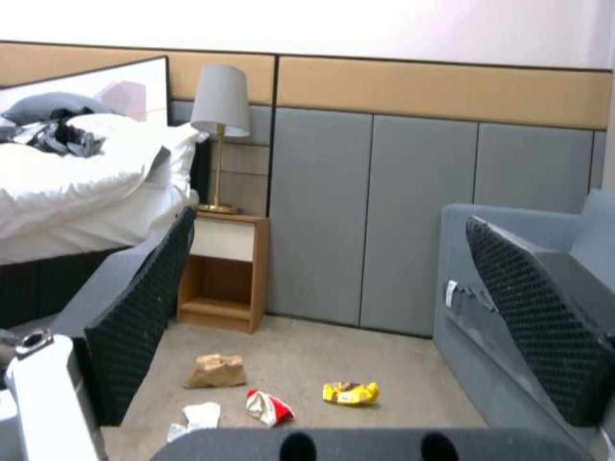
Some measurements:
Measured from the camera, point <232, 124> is 1.61 m away.
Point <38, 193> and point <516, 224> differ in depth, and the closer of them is point <38, 193>.
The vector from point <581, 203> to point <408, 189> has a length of 0.92 m.
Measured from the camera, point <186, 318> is 1.59 m away.
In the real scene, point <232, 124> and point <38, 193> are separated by 0.92 m, point to point.
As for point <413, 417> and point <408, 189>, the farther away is point <408, 189>.
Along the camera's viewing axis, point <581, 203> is 1.69 m out.
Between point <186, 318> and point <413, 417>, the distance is 1.13 m.
